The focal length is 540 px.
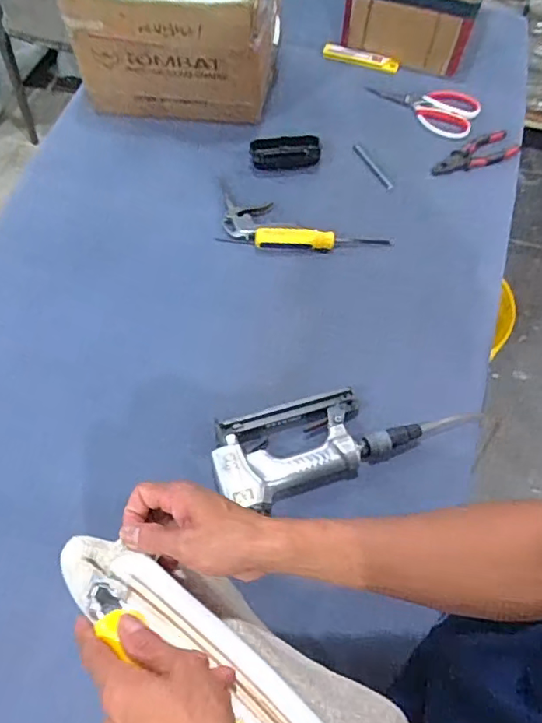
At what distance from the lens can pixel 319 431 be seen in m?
0.674

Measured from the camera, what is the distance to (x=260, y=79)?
2.816 ft

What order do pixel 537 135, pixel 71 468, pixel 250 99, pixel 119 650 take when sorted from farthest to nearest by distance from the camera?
pixel 537 135 → pixel 250 99 → pixel 71 468 → pixel 119 650

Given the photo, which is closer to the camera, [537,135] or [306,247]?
[306,247]

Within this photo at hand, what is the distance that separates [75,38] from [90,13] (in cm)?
5.9

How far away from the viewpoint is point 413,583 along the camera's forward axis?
1.283 feet

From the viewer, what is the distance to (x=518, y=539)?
0.381 metres

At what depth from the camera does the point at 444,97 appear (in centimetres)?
94.5

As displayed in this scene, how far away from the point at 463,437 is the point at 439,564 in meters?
0.311

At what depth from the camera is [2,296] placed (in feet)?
2.669

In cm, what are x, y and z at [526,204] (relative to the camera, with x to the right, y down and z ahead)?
(80.7, -49.3, 178.9)

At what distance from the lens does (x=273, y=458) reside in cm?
63.6

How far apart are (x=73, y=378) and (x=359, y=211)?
48.8 cm

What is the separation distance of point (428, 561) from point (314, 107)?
2.447 feet

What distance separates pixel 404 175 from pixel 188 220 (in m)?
0.341

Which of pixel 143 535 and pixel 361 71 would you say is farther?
pixel 361 71

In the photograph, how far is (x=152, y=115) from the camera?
948mm

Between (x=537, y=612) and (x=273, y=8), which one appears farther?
(x=273, y=8)

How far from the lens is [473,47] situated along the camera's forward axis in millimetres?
944

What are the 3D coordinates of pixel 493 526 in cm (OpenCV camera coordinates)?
(15.9, 11.9, 38.8)

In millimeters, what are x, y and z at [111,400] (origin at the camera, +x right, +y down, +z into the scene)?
(-212, 52, 708)

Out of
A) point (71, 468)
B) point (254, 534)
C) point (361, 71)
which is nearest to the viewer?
point (254, 534)

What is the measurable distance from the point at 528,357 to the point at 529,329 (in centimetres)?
9.0
